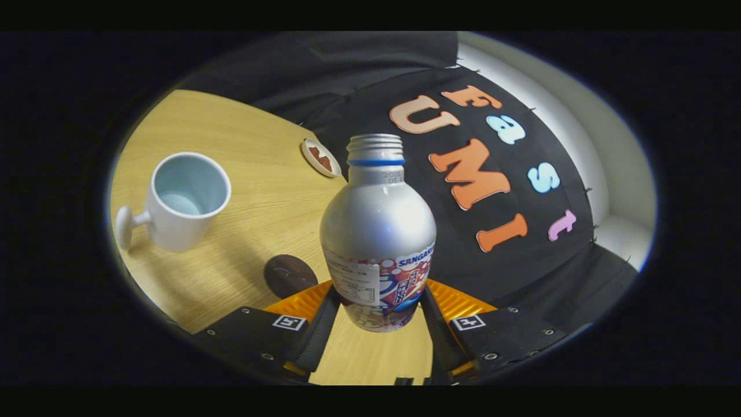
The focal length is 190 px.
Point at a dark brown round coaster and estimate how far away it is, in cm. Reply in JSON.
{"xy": [289, 274], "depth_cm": 25.6}
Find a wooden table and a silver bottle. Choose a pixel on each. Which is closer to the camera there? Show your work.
Wooden table: pixel (255, 191), depth: about 28.6 cm
Silver bottle: pixel (377, 231), depth: about 8.7 cm
Comparison: 8.7 < 28.6
Closer: silver bottle
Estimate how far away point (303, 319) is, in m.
0.075
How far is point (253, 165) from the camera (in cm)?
31.2
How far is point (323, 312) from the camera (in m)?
0.093
